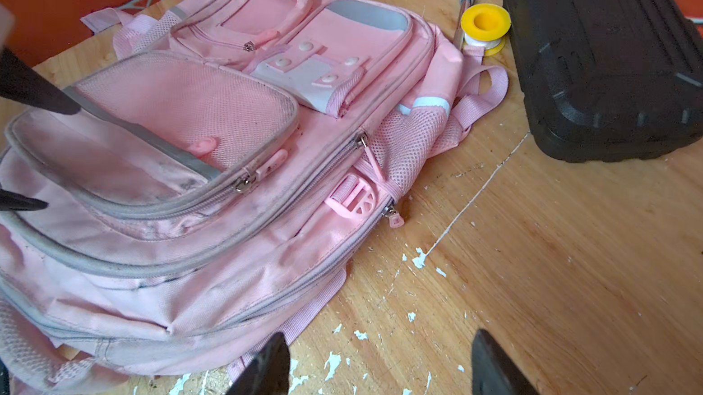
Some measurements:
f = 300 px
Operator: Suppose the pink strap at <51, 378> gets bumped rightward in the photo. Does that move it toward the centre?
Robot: yes
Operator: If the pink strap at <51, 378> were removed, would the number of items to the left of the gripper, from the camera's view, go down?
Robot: yes
